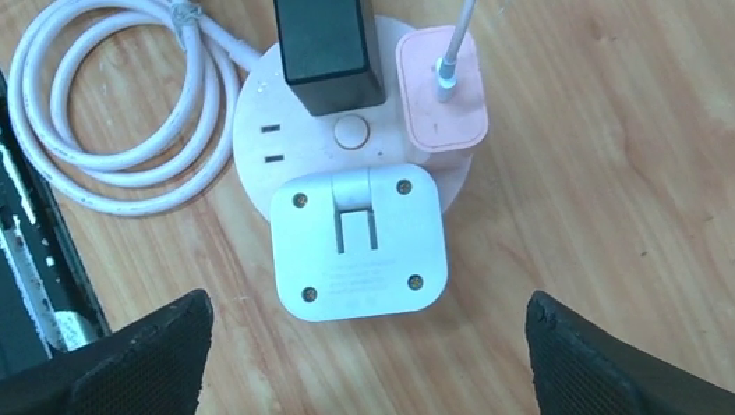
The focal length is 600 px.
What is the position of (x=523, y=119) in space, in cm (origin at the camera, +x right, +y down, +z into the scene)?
(7.1, -4.0, 26.9)

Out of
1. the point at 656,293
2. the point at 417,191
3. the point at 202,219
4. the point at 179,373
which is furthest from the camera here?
the point at 202,219

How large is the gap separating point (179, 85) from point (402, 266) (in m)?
0.14

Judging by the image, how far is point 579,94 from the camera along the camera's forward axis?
267mm

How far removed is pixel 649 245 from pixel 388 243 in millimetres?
121

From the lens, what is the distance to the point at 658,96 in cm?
26.3

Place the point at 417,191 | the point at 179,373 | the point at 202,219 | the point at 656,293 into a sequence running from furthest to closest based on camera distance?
the point at 202,219, the point at 656,293, the point at 417,191, the point at 179,373

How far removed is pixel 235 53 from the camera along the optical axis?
27.3 centimetres

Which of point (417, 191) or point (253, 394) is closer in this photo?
point (417, 191)

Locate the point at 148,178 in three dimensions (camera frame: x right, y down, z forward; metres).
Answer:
(-0.100, -0.013, 0.280)

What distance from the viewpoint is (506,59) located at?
0.27 m

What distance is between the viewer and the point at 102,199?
0.28m

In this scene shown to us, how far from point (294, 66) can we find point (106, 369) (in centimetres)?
13.3

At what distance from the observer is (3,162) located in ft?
0.97

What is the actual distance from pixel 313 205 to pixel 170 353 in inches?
4.48

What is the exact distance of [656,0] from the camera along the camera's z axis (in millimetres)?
267

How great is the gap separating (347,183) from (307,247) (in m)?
0.03

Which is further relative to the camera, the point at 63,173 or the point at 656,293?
the point at 63,173

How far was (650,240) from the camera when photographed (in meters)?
0.26

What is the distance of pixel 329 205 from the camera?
9.00 inches

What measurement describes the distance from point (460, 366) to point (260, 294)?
96 millimetres

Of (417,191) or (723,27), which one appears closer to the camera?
(417,191)

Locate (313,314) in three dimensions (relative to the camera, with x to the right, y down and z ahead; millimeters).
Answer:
(-20, 40, 224)
